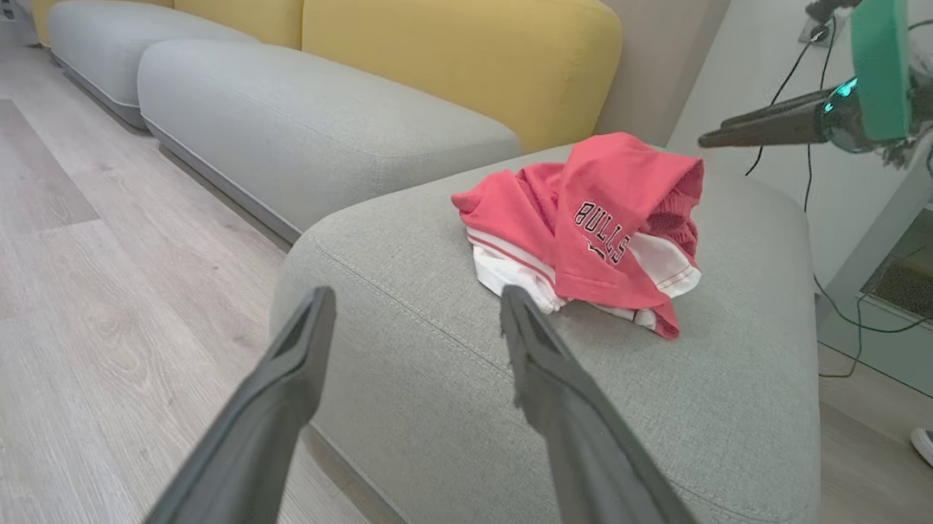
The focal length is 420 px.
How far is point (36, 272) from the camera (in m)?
0.81
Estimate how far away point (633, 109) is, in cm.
116.8
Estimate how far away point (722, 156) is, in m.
1.26
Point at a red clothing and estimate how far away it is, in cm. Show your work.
Pixel: (571, 210)
Edges: (490, 175), (694, 252)
Apparent size = √((694 − 490)² + (252 − 175)²) = 218 px
Actual size ≈ 20.2 cm
Distance = focal length × actual size ÷ apparent size = 420 × 20.2 ÷ 218 = 38.9 cm
